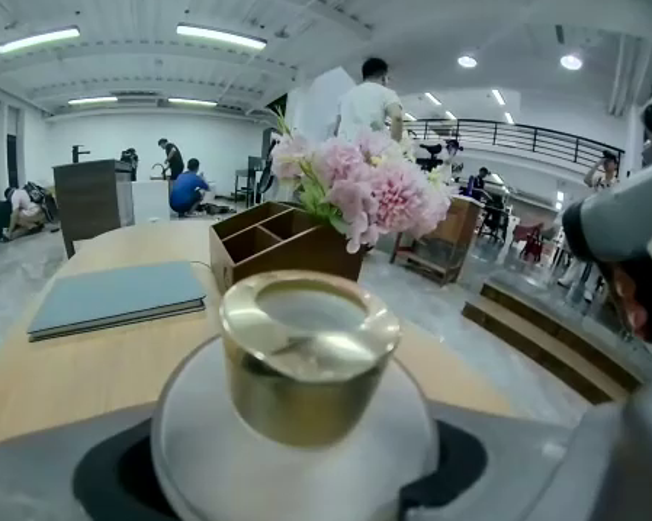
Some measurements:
Tell me the distance from the viewpoint to the point at 321,261. Answer in feet.
Depth: 0.8 ft.
Tell me the distance from the viewpoint to the point at 455,317. Answer in feet.
Depth: 4.6 ft.
Tell me the distance from the viewpoint to the point at 462,302. Answer in feet.
Depth: 5.3 ft.
Tell me the distance from the viewpoint to the point at 124,245. Answer in feet.
Depth: 1.2 ft.
Tell me the distance from the viewpoint to the point at 228,108. Answer in feet.
Depth: 15.5 ft.
Tell me the distance from the viewpoint to the point at 416,333. Answer in feet.
Depth: 0.9 ft.
Depth to the point at 455,216, please. Answer in feet.
Somewhere near 5.4 ft.
Find the distance between the point at 462,302 and the point at 321,261. Answer in feet.
Around 5.8 ft, point to point.
